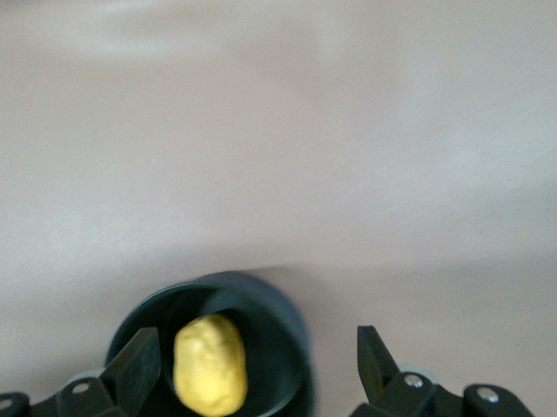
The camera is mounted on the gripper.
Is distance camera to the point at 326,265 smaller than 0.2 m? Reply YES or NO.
NO.

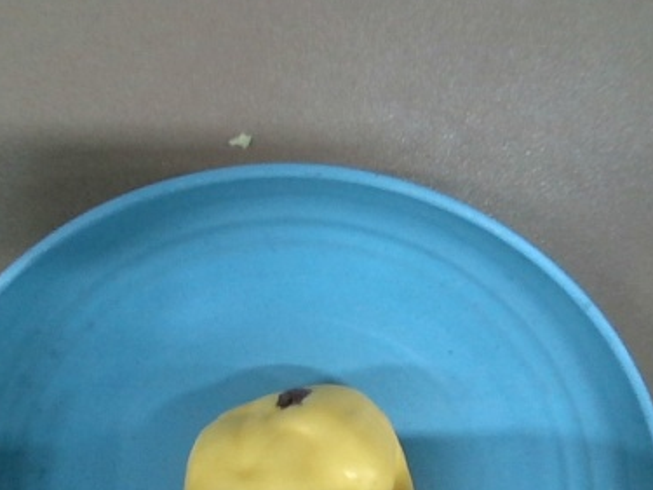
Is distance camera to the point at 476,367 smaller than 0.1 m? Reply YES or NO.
NO.

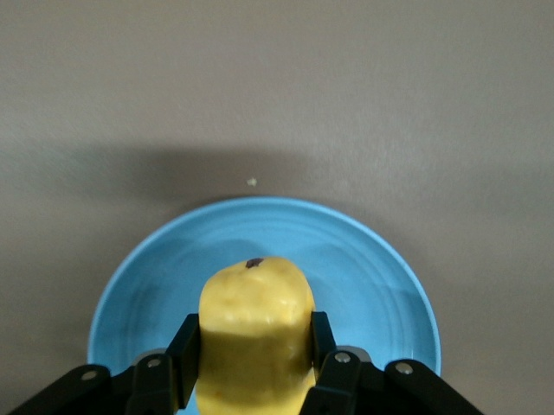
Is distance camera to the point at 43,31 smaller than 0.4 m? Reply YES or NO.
YES.

